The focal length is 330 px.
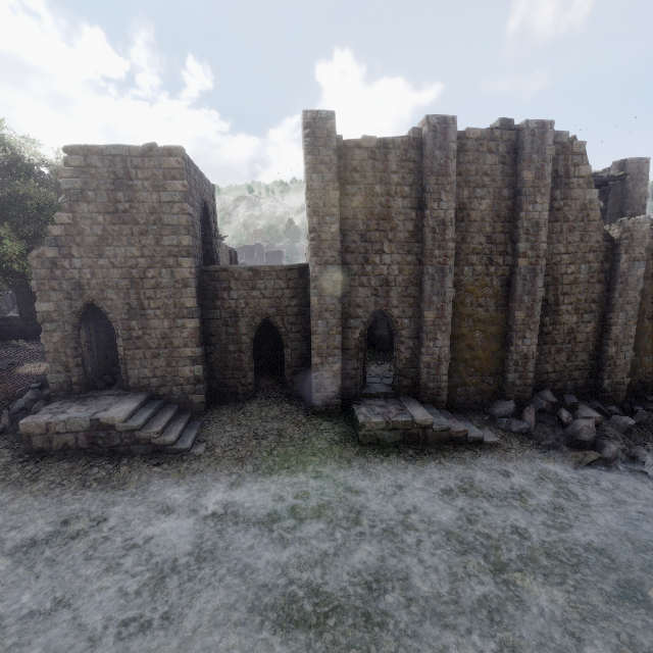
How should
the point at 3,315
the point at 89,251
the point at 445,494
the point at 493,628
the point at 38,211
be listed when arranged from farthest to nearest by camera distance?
1. the point at 3,315
2. the point at 38,211
3. the point at 89,251
4. the point at 445,494
5. the point at 493,628

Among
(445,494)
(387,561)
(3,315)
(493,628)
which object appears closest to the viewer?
(493,628)

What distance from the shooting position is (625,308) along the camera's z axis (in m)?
15.4

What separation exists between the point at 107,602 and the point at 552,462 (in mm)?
14950

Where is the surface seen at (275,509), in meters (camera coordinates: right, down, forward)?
(-1.58, 5.74, 10.23)

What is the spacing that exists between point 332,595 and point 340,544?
56.3 inches

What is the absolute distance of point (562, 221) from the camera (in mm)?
14852

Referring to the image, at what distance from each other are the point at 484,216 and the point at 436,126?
4.31 metres

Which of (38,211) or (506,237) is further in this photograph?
(38,211)

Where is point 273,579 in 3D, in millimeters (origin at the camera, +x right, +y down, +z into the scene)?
(-1316, 6326, 8180)

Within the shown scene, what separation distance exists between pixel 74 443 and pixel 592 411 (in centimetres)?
2089

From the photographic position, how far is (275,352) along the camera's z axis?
61.3 feet

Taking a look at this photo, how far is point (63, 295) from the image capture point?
12.9 metres

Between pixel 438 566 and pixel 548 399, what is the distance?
411 inches

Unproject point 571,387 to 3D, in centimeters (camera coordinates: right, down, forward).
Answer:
(1224, 303, 1628)

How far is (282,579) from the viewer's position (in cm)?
818

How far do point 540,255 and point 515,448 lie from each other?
8465 mm

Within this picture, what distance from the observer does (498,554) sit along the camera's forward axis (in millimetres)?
9070

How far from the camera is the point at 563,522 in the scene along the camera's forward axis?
33.9 feet

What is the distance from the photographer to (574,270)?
15.3 meters

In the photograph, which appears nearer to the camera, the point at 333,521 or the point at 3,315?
the point at 333,521

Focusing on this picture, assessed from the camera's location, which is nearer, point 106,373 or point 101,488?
point 101,488

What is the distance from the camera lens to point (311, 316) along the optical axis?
14.1 meters
